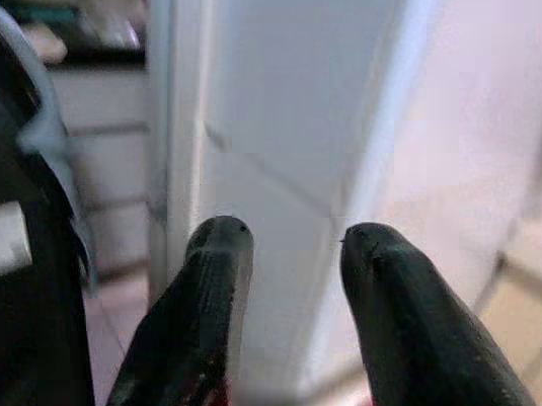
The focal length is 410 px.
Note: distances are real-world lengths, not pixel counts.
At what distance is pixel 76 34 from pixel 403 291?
3.231 feet

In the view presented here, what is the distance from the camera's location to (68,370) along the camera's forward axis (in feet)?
1.278

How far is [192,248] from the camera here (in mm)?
82

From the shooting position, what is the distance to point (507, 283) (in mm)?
348

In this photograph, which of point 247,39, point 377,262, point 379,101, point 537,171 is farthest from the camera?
point 537,171

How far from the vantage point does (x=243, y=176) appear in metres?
0.240

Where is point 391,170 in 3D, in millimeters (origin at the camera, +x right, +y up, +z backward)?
(49, 13, -169)

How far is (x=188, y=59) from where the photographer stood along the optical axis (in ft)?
0.788

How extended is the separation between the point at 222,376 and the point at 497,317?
1.228ft

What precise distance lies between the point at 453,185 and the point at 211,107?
14.4 cm

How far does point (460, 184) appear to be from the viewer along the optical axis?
21.4 centimetres

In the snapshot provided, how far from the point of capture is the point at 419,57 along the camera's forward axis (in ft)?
0.477

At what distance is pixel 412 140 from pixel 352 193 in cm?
3.3

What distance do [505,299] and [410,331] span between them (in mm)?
348

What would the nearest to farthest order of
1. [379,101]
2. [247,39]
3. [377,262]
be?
[377,262] → [379,101] → [247,39]

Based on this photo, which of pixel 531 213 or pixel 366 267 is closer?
pixel 366 267

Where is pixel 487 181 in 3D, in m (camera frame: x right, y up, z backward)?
(0.124, 0.012, -0.235)

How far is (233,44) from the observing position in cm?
21.9

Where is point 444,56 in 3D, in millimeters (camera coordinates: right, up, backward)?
(64, 54, -151)

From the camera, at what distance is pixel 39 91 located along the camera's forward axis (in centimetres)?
29.6

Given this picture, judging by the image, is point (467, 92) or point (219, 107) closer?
point (467, 92)

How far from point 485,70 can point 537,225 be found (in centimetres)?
20.6

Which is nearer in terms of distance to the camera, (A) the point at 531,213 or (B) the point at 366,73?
(B) the point at 366,73
